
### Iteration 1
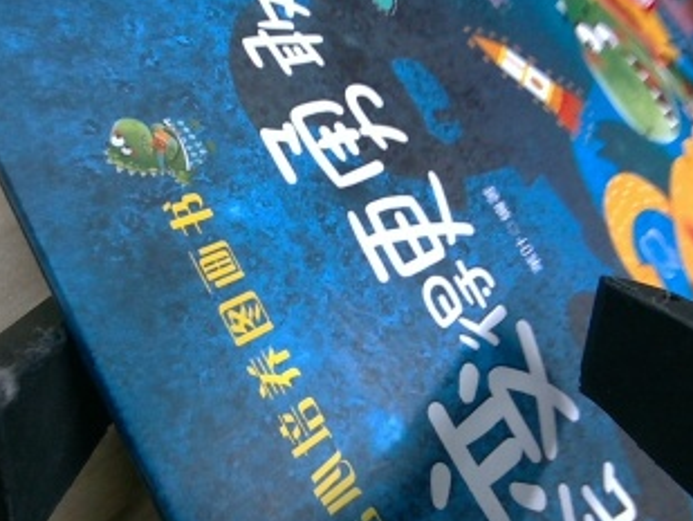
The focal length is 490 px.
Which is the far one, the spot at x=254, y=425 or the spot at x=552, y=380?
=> spot at x=552, y=380
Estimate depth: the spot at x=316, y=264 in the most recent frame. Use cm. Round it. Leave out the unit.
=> 8

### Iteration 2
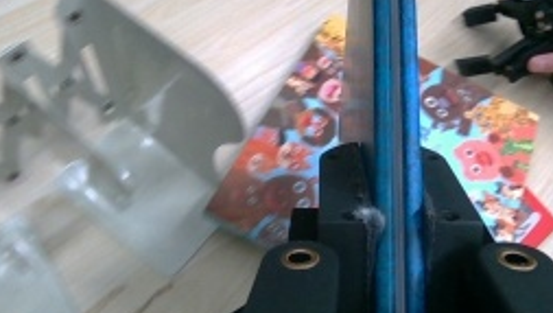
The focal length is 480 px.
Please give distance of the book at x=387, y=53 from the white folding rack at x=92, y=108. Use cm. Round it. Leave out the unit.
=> 38

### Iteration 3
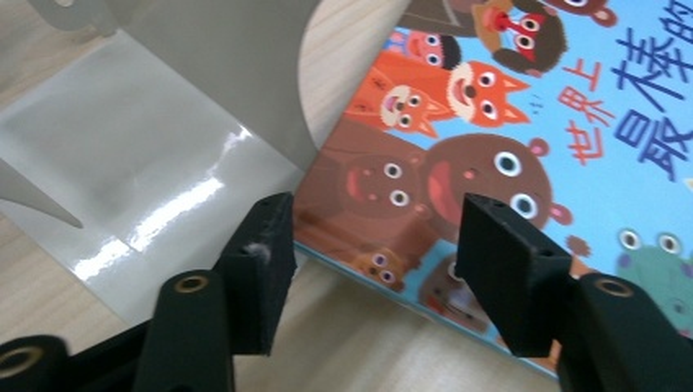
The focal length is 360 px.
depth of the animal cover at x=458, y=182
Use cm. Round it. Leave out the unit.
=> 12
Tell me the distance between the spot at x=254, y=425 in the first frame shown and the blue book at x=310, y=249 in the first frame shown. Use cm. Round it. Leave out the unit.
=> 3
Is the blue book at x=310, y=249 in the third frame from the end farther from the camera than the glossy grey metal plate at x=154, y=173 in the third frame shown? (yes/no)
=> no
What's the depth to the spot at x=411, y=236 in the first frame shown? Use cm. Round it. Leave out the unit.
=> 9
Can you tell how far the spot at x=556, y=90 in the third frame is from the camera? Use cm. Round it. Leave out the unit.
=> 14
